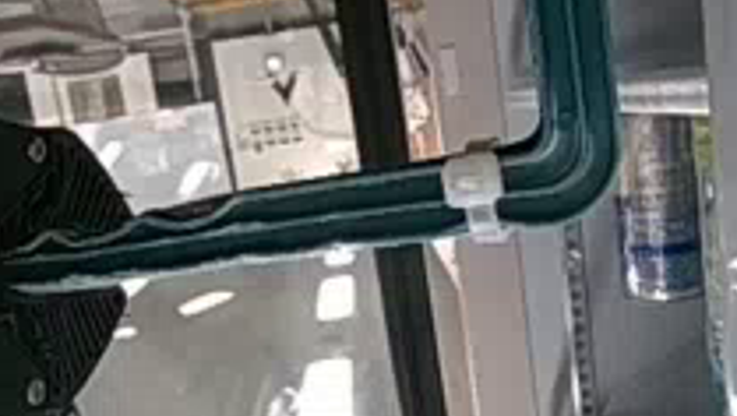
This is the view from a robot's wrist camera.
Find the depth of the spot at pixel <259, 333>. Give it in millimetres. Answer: That's 719 millimetres.
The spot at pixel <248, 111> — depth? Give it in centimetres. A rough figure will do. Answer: 68 centimetres, roughly.
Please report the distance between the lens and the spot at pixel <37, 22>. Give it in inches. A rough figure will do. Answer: Close to 29 inches.
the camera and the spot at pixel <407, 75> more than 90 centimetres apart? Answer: no
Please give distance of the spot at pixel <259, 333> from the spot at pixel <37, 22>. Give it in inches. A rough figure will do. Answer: It comes to 14 inches.
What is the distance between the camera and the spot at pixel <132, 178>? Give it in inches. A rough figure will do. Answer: Roughly 29 inches from the viewpoint.
